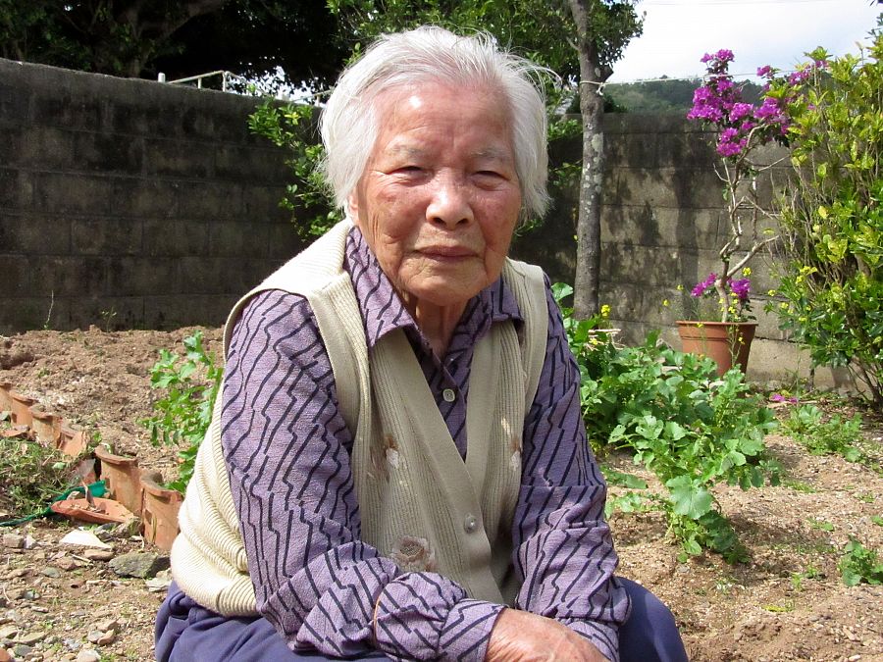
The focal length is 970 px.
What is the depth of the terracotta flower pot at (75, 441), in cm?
390.8
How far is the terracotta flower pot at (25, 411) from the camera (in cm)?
447.3
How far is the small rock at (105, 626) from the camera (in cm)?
269.5
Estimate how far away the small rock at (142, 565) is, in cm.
310.7
